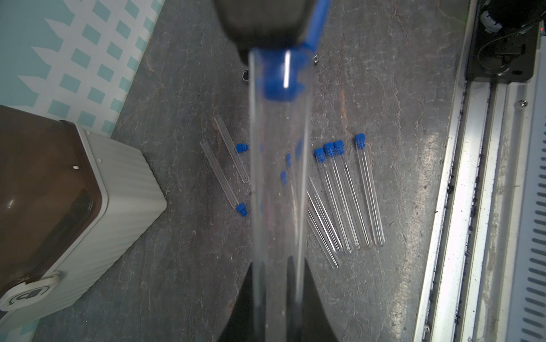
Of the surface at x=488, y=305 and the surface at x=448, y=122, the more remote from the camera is the surface at x=448, y=122.
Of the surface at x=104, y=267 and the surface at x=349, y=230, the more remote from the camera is the surface at x=104, y=267.
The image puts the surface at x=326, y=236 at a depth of 30.2 cm.
